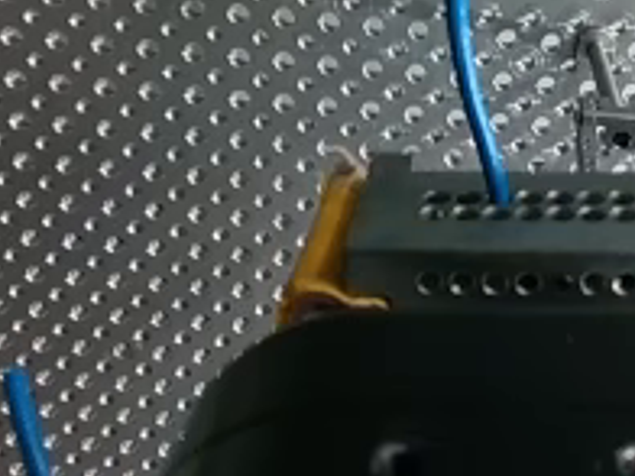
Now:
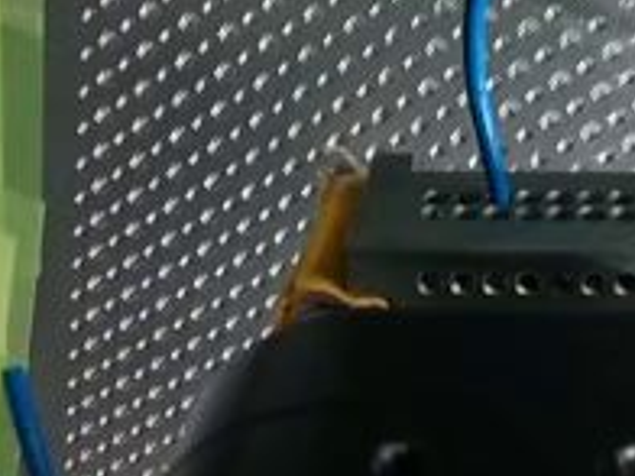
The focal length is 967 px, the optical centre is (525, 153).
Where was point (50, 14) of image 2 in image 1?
out of view
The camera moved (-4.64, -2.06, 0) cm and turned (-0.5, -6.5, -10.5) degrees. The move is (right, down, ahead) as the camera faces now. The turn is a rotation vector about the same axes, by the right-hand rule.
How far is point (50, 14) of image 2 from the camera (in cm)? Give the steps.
In image 1: out of view, so can't triangulate
Depth by eye ≈ 47.9 cm
